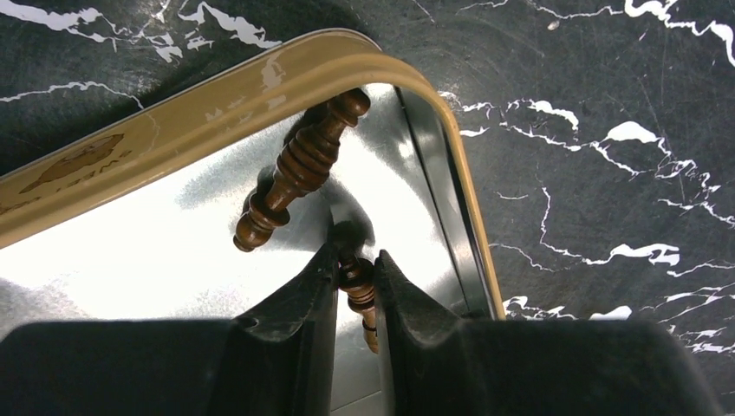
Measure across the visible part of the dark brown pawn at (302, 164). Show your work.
Physical size ≈ 6.5 cm
Opposite edges: (234, 240), (366, 96)
Size in the image = √((366 - 234)² + (240 - 96)²) = 195 px
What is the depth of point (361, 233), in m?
0.15
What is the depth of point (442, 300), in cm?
18.5
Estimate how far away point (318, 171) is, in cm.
11.7
